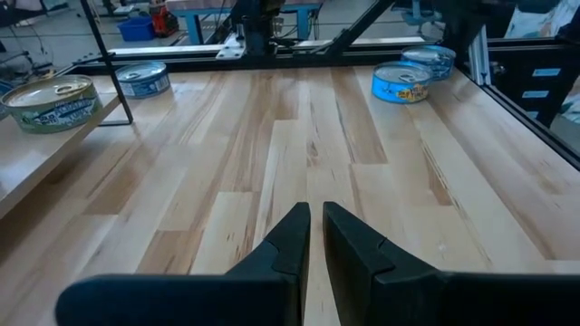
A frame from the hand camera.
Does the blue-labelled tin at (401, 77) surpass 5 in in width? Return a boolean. false
